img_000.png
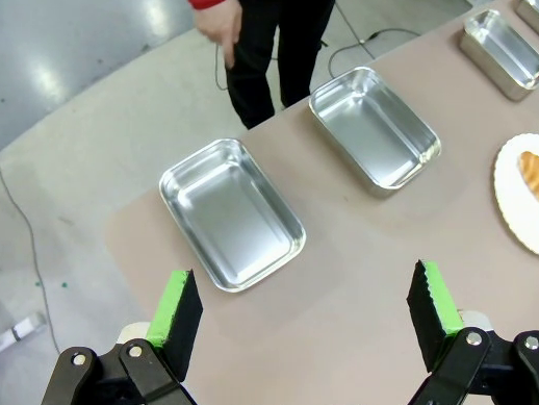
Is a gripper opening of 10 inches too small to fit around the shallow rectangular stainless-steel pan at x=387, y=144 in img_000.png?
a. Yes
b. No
b.
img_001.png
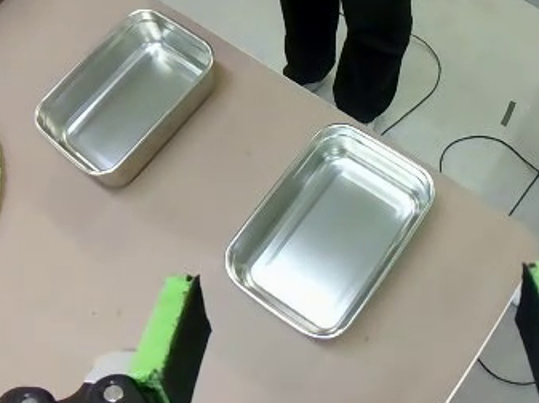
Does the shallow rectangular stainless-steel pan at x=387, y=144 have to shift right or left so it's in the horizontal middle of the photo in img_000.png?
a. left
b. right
a.
